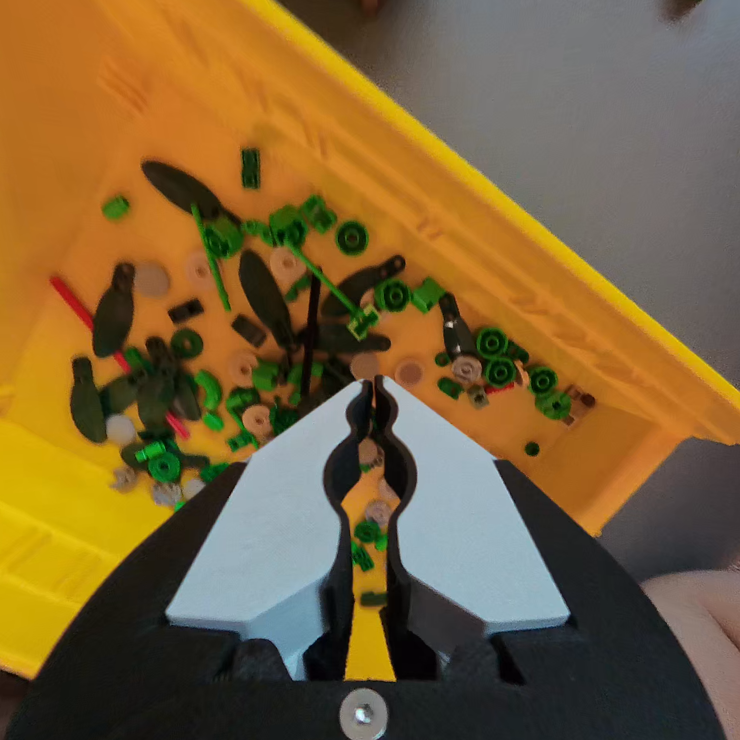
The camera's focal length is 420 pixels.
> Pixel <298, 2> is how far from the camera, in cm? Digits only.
19.9
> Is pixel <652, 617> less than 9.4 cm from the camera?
yep
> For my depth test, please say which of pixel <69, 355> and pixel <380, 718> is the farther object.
pixel <69, 355>
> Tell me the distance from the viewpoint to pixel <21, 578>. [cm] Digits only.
16.1
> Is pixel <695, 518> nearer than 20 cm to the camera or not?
nope
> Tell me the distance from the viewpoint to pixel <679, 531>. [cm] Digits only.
25.2
